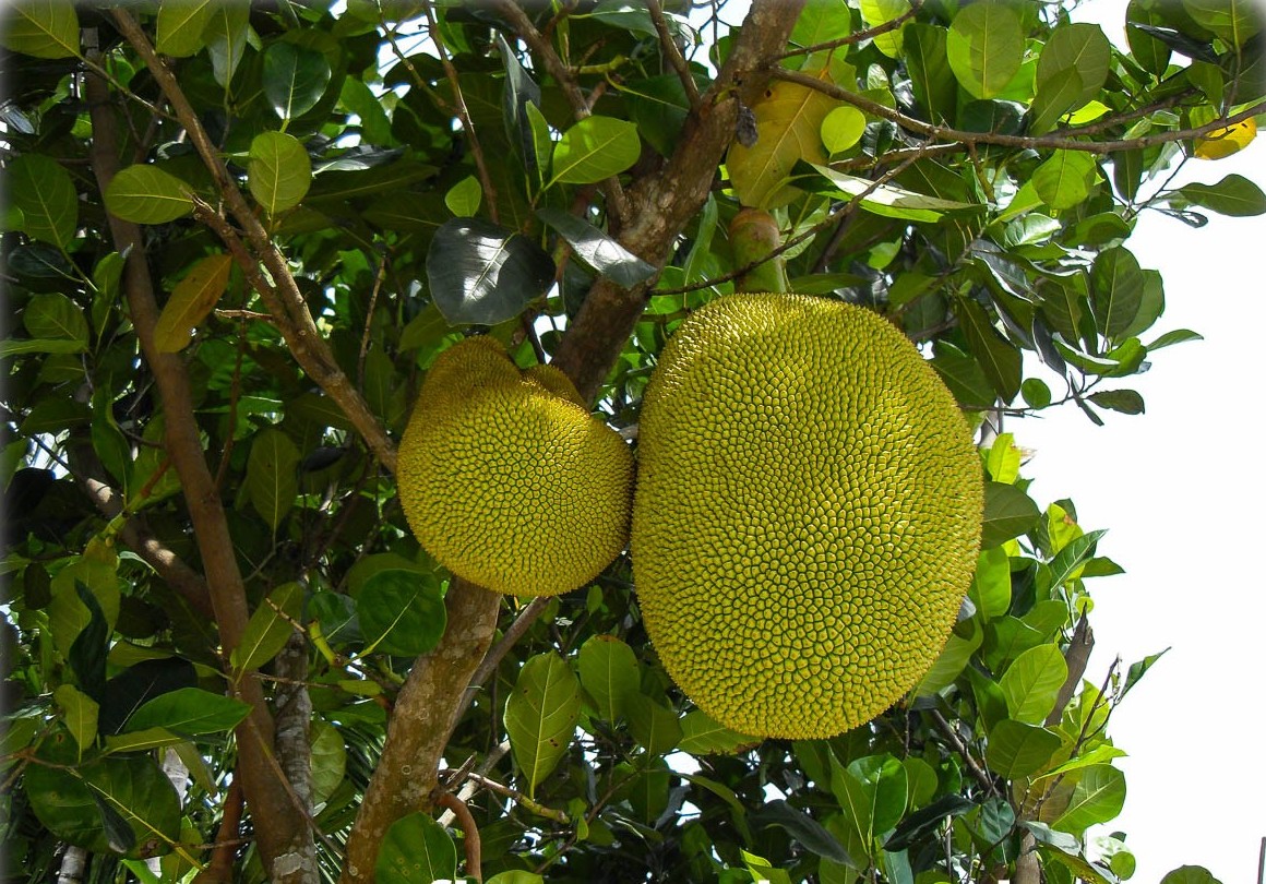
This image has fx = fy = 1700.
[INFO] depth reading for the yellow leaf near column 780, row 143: 1.53m
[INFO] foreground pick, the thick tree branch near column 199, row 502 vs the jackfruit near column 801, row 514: the jackfruit
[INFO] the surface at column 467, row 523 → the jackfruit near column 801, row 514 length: 0.27m
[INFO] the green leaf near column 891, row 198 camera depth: 1.43m
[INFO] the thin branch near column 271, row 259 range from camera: 1.39m
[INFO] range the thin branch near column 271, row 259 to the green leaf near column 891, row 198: 0.52m
